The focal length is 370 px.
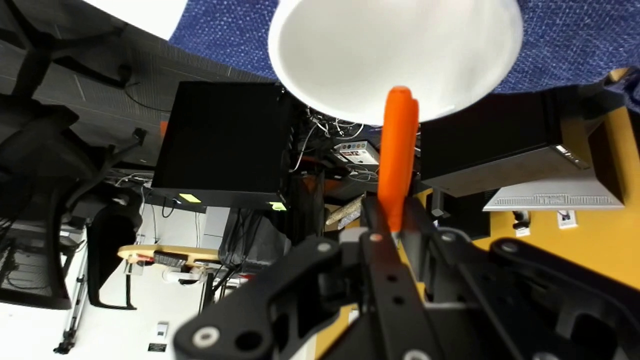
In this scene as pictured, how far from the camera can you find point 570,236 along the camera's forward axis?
4.738 feet

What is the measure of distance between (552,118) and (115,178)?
2.85 m

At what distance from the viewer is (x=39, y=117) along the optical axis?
1014mm

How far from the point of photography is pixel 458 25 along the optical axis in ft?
0.43

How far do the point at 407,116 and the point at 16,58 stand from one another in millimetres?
1779

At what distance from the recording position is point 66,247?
2869mm

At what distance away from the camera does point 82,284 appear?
3106 millimetres

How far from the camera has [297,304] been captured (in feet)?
0.35

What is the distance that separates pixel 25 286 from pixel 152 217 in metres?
2.39

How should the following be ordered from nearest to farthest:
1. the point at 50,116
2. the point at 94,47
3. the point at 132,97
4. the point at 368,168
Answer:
the point at 50,116 → the point at 94,47 → the point at 132,97 → the point at 368,168

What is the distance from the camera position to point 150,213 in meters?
3.41

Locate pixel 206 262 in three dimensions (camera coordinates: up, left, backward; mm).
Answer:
(-385, 548, -1723)

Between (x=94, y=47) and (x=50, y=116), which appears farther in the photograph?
(x=94, y=47)

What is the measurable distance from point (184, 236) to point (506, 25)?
364.3cm

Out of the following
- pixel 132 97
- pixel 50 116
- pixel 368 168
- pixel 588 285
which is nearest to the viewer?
pixel 588 285

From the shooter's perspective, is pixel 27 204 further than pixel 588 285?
Yes

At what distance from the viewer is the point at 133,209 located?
7.530 ft

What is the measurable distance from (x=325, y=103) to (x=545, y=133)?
1010 mm

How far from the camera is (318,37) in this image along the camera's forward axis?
5.32 inches

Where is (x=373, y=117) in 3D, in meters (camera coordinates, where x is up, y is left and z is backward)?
(0.030, -0.024, -0.174)

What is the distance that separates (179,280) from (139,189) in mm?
1304

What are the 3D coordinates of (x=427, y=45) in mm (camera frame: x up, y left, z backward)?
(53, -41, -144)

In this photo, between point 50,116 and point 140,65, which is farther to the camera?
point 140,65
